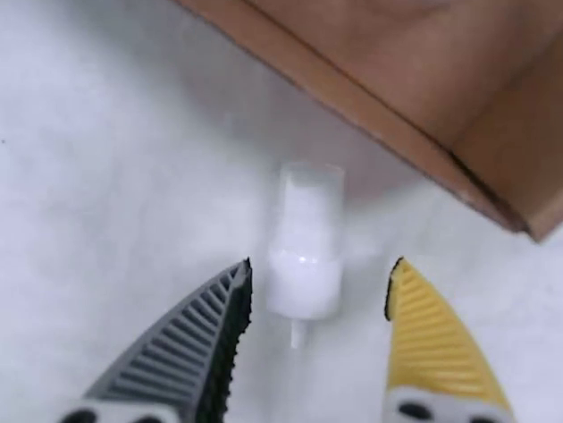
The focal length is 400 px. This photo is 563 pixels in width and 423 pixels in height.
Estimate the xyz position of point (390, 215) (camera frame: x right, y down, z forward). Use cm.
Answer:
(3.9, 0.1, 14.5)

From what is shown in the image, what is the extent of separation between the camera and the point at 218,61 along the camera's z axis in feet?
0.407

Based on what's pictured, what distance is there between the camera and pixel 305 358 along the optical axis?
0.522 ft

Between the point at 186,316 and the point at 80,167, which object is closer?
the point at 186,316

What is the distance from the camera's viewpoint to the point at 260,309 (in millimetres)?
154

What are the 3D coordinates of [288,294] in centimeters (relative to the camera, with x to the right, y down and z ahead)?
(0.2, 2.9, 14.2)

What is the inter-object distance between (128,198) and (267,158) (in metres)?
0.051

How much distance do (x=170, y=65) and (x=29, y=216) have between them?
0.253 ft

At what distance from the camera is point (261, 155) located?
0.131 meters

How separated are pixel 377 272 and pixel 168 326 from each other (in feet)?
0.274

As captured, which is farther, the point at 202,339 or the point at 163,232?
the point at 163,232

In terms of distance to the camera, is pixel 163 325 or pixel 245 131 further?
pixel 245 131

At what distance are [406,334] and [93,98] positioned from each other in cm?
11.8

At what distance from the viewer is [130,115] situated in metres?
0.132

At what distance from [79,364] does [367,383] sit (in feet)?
0.380

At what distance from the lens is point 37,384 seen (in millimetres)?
169

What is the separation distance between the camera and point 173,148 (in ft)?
0.437

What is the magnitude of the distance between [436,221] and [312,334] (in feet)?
0.209

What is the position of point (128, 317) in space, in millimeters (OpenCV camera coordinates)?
(-58, 40, 153)

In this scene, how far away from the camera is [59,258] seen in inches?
5.92

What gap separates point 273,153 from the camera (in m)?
0.131
